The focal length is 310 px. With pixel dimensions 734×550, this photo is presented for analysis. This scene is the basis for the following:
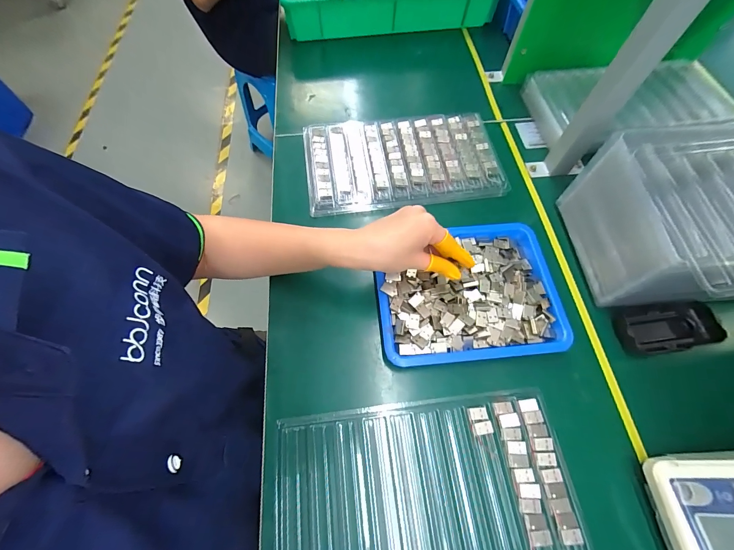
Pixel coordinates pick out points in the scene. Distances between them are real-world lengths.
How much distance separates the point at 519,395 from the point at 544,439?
0.05m

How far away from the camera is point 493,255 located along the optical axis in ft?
1.34

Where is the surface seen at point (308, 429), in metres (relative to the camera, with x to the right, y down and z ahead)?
(-0.062, 0.164, 0.331)

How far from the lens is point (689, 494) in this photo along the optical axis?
0.926 feet

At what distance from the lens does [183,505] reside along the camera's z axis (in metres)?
0.20

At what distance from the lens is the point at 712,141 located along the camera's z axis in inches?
13.57

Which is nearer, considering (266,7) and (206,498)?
(206,498)

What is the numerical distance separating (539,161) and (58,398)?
0.61 metres

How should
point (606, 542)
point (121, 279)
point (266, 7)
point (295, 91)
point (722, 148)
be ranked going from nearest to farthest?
point (121, 279), point (606, 542), point (722, 148), point (295, 91), point (266, 7)

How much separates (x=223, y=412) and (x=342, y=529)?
16.9cm

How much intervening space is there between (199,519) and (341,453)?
146 mm

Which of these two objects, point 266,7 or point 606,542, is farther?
point 266,7

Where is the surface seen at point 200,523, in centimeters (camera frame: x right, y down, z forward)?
(-11.4, 17.1, 21.4)

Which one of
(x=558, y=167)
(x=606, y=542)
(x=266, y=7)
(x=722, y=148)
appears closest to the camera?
(x=606, y=542)

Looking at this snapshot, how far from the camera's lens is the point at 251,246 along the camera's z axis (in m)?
0.35

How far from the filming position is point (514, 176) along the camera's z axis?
48.9 centimetres

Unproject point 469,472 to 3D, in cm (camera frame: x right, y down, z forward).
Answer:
(10.5, 20.3, 32.0)

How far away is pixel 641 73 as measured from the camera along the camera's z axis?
0.34 metres

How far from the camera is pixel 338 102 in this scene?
0.58 metres

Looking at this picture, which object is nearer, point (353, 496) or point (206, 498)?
point (206, 498)

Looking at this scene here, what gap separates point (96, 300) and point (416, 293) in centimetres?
29.6

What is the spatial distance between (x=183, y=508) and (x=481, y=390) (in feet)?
0.96

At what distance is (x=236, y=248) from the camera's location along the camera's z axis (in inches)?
13.87
